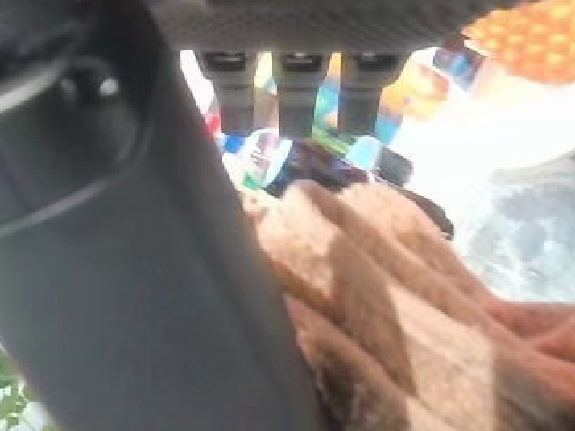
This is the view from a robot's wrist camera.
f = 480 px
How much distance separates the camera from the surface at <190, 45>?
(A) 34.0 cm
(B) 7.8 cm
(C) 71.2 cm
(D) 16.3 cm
B
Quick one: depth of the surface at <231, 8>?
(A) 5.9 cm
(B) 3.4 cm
A
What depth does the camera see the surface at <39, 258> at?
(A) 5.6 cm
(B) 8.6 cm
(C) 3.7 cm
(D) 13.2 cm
A
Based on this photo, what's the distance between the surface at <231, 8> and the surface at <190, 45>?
2.1 cm
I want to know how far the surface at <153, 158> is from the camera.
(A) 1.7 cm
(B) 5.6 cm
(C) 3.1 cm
B
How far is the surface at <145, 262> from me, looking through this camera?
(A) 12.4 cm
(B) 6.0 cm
B
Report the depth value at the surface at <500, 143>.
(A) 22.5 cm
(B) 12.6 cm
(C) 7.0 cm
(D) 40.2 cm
D
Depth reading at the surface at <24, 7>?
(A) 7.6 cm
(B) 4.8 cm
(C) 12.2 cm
B
